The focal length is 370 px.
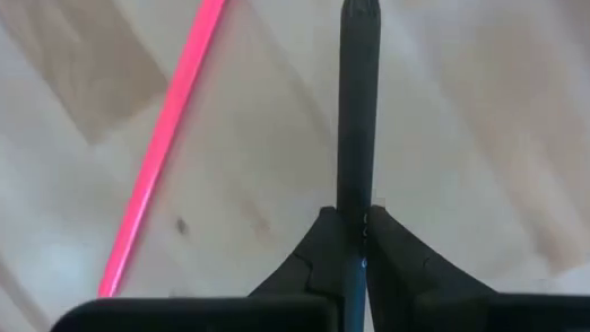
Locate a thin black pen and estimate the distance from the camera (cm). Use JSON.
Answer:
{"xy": [358, 89], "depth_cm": 9.3}

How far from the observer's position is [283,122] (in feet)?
0.47

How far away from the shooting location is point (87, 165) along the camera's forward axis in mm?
163

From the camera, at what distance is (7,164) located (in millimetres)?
169

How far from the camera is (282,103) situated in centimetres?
14.3

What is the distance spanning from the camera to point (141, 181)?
16.0 cm

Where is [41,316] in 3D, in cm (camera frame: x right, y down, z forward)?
(-12.5, 7.4, 18.7)

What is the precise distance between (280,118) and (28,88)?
0.357 feet

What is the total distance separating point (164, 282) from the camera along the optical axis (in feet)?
0.56

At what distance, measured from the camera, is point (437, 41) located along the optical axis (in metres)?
0.13

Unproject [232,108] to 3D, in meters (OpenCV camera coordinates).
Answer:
(-0.025, -0.023, 0.146)

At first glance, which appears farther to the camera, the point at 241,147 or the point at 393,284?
the point at 241,147

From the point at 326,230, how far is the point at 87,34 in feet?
0.42

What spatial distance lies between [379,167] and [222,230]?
0.236 feet

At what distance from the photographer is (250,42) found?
0.457ft

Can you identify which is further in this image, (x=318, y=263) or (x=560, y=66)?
(x=560, y=66)

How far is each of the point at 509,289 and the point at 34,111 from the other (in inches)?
8.38

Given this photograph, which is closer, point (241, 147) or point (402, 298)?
point (402, 298)
